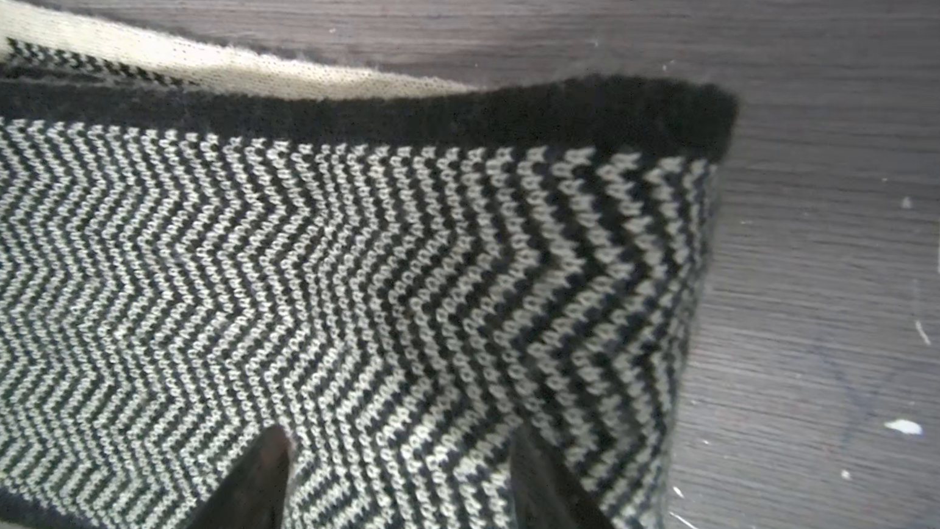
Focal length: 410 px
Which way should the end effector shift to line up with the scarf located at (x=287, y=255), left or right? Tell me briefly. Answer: Relative to the end effector, the scarf located at (x=287, y=255) falls on the left.
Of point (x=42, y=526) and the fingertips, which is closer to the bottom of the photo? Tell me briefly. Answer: Point (x=42, y=526) is closer to the bottom edge than the fingertips.
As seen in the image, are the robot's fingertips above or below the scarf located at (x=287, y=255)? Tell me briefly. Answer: In the image, the robot's fingertips are below the scarf located at (x=287, y=255).
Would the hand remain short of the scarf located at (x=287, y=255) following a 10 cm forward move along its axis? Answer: no
